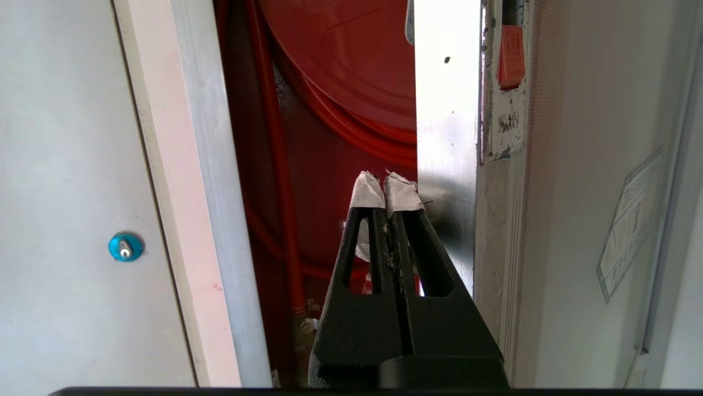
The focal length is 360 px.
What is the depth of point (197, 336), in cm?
60.6
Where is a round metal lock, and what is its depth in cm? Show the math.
Pixel: (125, 245)
Edge pixels: (126, 232), (126, 261)
Size in the image = 261 − 232 = 29 px
True size ≈ 4.7 cm
Depth = focal length × true size / size in the image = 360 × 4.7 / 29 = 58.3 cm
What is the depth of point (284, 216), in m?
0.509
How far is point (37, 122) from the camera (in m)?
0.505
